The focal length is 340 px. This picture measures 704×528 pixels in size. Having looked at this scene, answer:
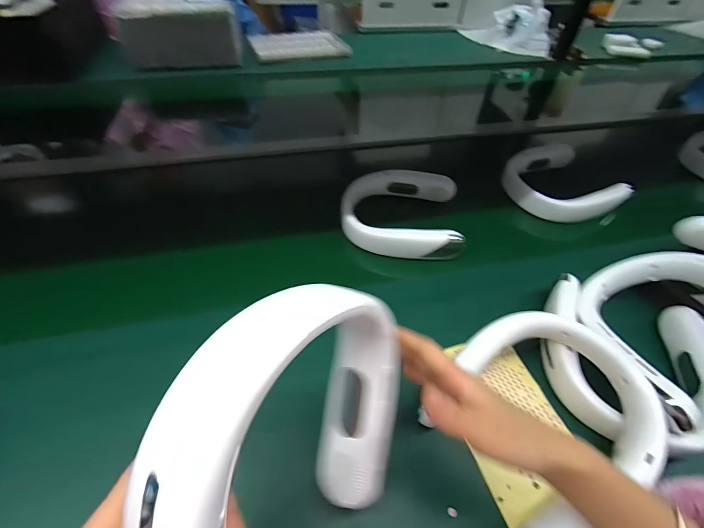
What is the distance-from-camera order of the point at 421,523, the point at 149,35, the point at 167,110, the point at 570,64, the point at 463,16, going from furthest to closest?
the point at 463,16 → the point at 570,64 → the point at 167,110 → the point at 149,35 → the point at 421,523

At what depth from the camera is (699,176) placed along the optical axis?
2.475 ft

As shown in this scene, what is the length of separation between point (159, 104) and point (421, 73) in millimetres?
1128

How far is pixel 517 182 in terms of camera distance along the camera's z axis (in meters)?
0.670

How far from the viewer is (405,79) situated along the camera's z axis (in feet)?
5.200

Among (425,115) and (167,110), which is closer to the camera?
(167,110)

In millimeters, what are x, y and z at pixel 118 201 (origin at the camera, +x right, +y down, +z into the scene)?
(-610, -164, 876)

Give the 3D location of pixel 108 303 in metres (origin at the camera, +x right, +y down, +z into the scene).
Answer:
(-0.576, 0.093, 0.793)

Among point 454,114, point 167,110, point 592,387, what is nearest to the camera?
point 592,387

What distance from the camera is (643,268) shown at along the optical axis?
0.449 metres

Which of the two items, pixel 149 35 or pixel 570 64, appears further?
pixel 570 64

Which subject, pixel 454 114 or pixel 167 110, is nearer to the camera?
pixel 167 110

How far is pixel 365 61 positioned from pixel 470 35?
447 millimetres

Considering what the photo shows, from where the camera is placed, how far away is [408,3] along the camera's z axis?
54.10 inches

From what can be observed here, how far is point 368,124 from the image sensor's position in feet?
5.534

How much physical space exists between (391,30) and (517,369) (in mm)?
1521

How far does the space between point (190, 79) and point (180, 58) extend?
0.203 feet

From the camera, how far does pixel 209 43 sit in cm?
101.4

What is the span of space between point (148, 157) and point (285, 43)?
802 millimetres

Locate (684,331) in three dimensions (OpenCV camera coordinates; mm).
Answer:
(418, 86, 422)

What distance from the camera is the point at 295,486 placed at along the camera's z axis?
33.4cm

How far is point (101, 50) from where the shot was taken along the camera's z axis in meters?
1.286

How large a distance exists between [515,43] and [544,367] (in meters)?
1.342
